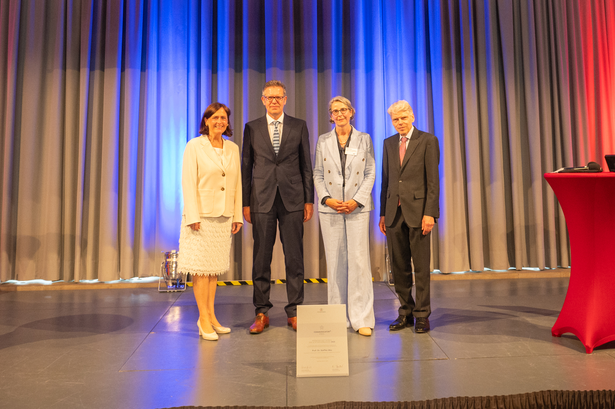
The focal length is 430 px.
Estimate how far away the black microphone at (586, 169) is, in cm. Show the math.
Edge pixels: (553, 171), (602, 170)
Actual span across the line of sight: about 27.2 cm
Apparent span = sqrt((602 - 553)^2 + (171 - 170)^2) = 49 px
Depth = focal length * actual span / apparent span = 430 * 27.2 / 49 = 238.7 cm
